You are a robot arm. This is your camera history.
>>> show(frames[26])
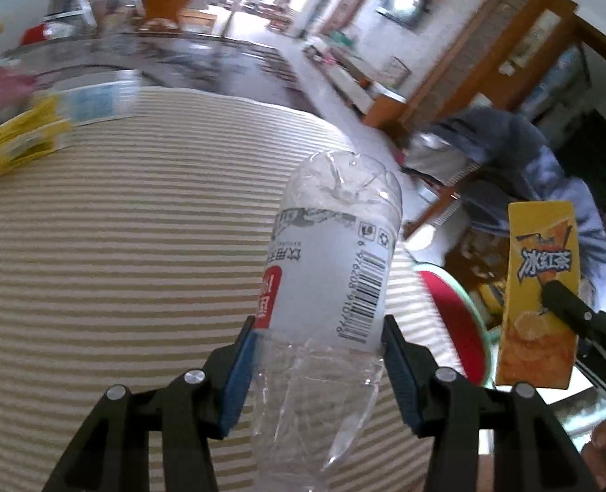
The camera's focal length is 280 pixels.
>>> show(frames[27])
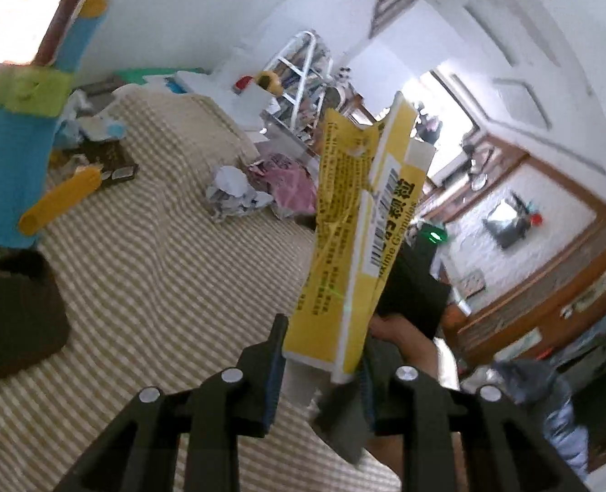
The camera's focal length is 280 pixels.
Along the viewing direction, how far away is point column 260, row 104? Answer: 48.0 centimeters.
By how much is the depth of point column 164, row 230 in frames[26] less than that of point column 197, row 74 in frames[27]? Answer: 26.9 centimeters.
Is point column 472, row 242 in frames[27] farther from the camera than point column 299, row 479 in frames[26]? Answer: Yes.
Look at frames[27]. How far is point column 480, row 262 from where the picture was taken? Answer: 293.9 centimeters.
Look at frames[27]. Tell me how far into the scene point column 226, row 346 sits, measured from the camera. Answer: 23.2 centimeters.
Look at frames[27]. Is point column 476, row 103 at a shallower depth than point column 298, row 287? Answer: No.
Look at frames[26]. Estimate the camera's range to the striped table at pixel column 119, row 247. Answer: 18.2 centimeters.
